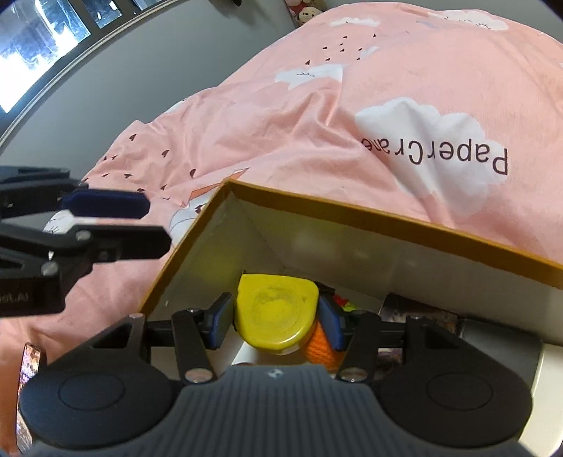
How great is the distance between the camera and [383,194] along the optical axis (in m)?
0.24

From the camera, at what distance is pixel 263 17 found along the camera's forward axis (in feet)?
4.22

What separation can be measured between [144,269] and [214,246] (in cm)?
14.4

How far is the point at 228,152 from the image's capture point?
34.5cm

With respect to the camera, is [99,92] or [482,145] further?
[99,92]

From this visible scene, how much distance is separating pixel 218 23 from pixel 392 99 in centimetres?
146.7

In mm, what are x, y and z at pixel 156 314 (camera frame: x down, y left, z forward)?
(42, 63, 125)

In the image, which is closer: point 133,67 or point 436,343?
point 436,343

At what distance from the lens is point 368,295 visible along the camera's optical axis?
18.6cm

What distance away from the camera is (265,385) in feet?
0.17

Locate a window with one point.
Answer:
(42, 39)

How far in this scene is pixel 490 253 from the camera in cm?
8.4

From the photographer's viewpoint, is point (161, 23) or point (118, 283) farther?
point (161, 23)

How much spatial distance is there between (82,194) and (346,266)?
17.2cm

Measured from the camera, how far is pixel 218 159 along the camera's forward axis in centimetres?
34.8

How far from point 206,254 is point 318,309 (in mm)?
69

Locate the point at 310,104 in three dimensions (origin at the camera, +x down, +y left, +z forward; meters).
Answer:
(-0.168, -0.044, 0.306)

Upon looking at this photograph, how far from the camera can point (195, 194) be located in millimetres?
318
